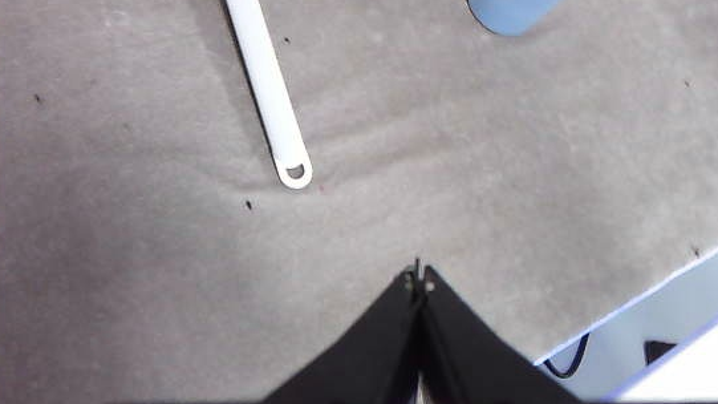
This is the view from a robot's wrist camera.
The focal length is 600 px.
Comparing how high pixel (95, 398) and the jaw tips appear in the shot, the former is lower.
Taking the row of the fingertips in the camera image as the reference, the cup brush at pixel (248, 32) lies above it.
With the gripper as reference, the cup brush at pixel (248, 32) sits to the left.
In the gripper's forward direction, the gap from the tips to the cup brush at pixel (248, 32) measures 0.259 m.
